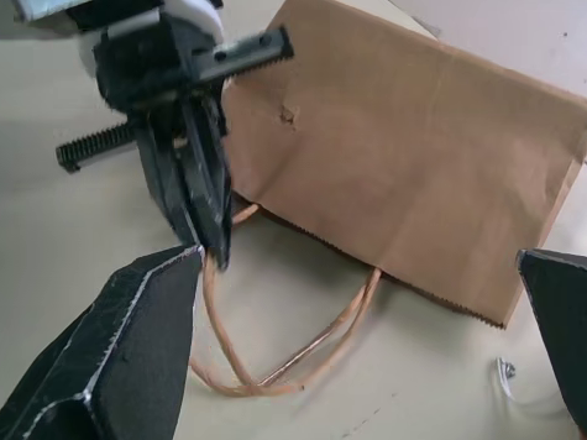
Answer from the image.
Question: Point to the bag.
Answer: (x=429, y=163)

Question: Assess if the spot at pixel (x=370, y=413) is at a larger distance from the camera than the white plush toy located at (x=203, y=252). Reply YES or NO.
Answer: I'd need a view that shows the white plush toy, and this one doesn't.

